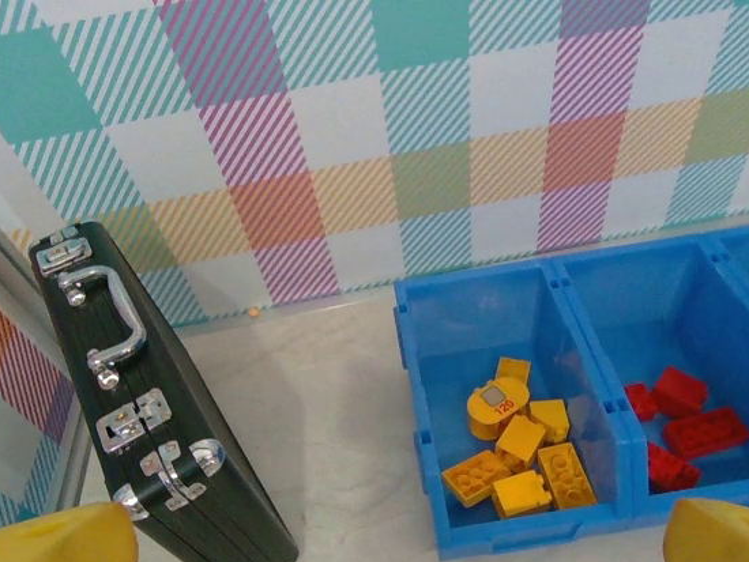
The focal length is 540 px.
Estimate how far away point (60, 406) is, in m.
0.644
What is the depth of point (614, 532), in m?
0.449
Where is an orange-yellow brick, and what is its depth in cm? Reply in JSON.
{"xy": [470, 479], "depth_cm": 47.1}
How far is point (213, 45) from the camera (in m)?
0.461
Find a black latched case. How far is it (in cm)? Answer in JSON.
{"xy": [173, 461], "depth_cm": 29.9}
